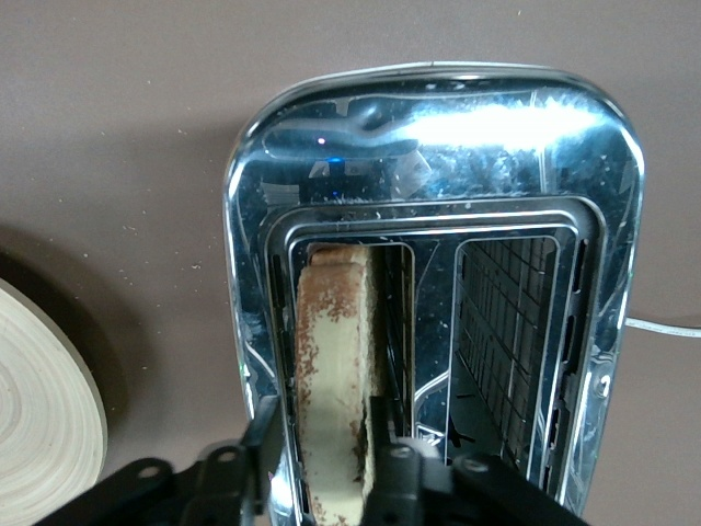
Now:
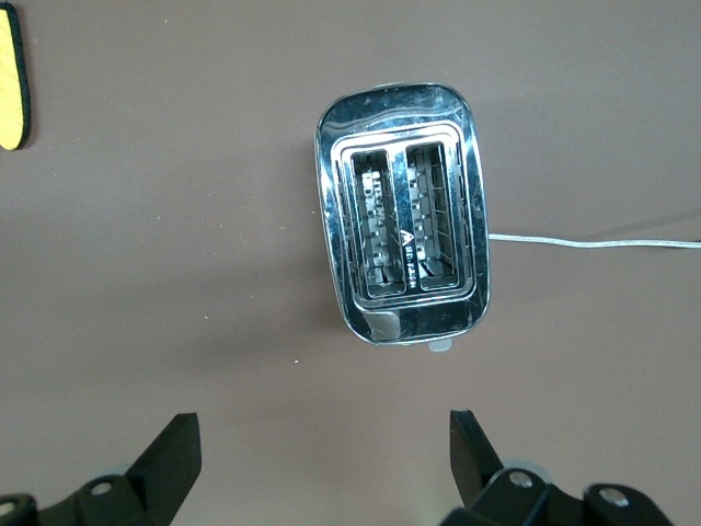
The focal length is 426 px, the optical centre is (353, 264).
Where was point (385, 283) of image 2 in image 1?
hidden
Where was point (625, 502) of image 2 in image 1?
on the gripper
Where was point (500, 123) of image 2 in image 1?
hidden
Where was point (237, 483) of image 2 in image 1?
out of view
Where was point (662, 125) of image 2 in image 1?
out of view
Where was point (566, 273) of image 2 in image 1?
[638, 367]
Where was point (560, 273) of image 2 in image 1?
[629, 367]
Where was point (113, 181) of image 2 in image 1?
out of view
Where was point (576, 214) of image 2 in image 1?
[678, 286]
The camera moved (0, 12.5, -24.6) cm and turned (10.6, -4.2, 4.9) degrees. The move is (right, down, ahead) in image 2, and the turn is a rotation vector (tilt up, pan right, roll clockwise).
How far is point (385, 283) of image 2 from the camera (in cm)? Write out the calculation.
In image 1: hidden, so can't triangulate
Depth: about 46.8 cm
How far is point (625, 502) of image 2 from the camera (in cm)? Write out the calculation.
In image 1: it moves with the camera, so can't triangulate
Depth: about 9.3 cm
